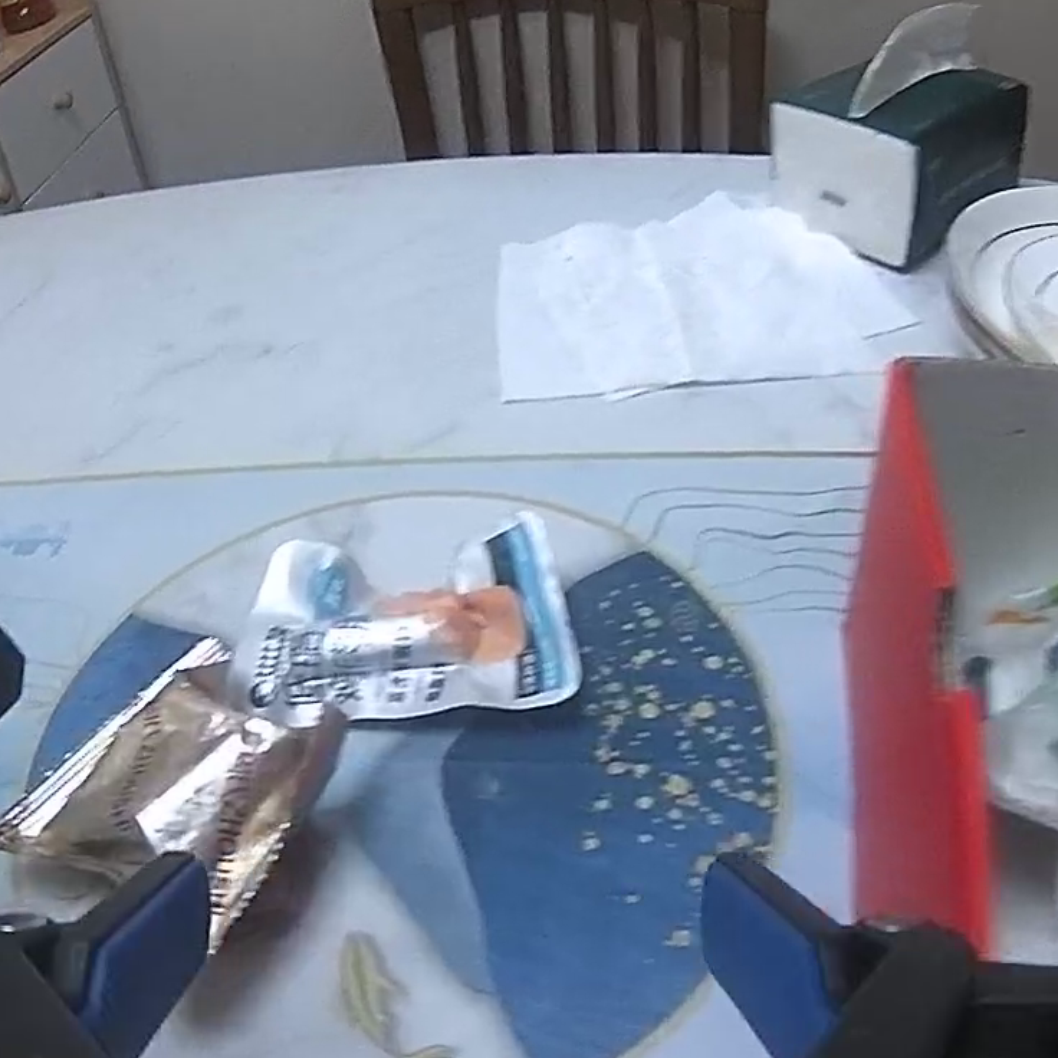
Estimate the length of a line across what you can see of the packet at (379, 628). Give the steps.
Physical size ≈ 11.1 cm
Edges: (237, 646), (565, 605)
Size in the image = √((565 − 237)² + (646 − 605)²) = 331 px
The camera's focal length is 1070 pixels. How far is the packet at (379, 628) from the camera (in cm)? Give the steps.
Depth = focal length × physical size / size in the image = 1070 × 11.1 / 331 = 35.9 cm
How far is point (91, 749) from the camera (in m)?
0.323
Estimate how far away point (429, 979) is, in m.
0.279
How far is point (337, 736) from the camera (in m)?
0.301
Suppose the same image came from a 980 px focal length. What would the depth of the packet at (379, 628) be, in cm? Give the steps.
Depth = focal length × physical size / size in the image = 980 × 11.1 / 331 = 32.9 cm
